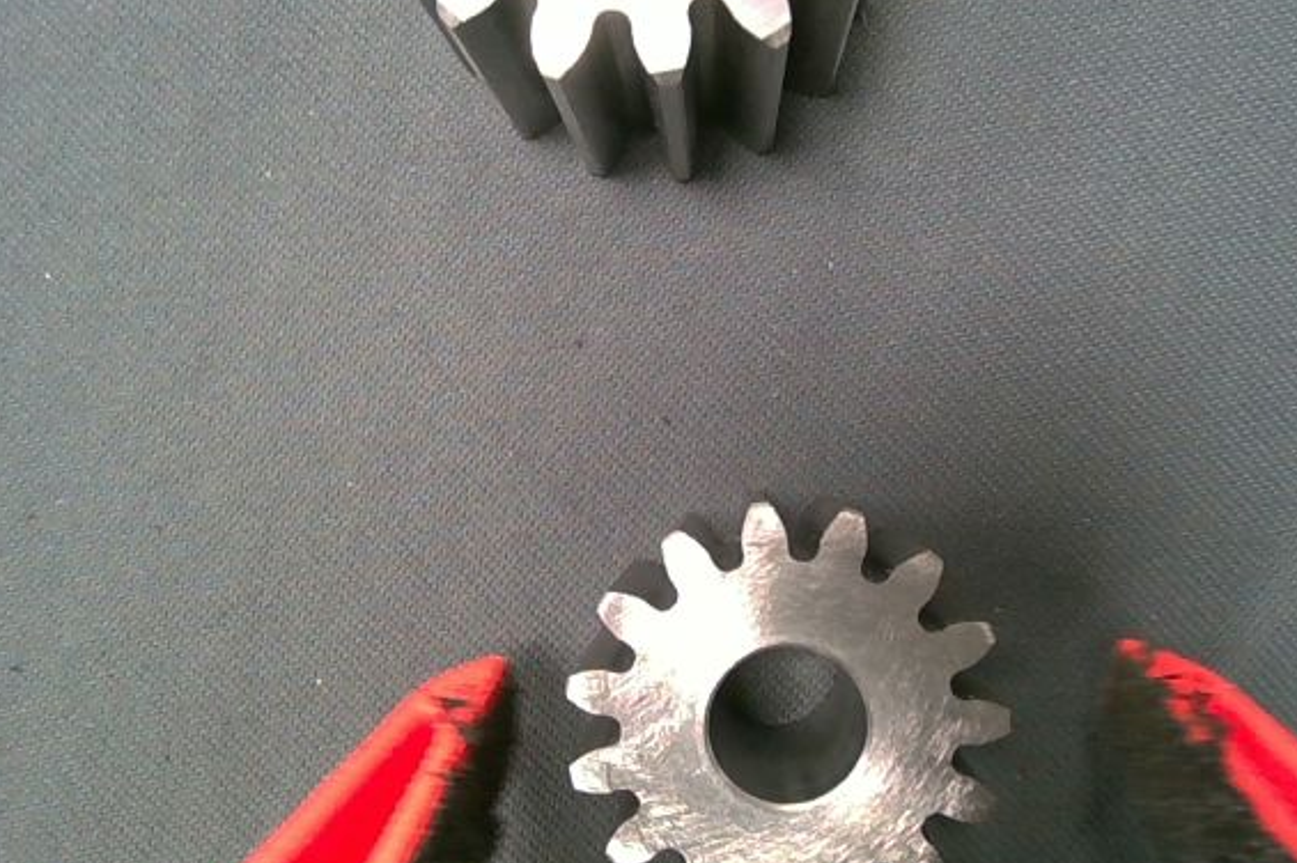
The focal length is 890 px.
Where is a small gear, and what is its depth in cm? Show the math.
Pixel: (786, 811)
Edge pixels: (609, 628), (961, 820)
Size in the image = sqrt((961 - 609)^2 + (820 - 628)^2) = 401 px
Real size: about 3.7 cm
Distance from the camera = focal length * real size / size in the image = 890 * 3.7 / 401 = 8.2 cm
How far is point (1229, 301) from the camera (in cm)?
9.9
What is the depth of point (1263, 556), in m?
0.100
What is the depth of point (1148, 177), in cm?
9.9
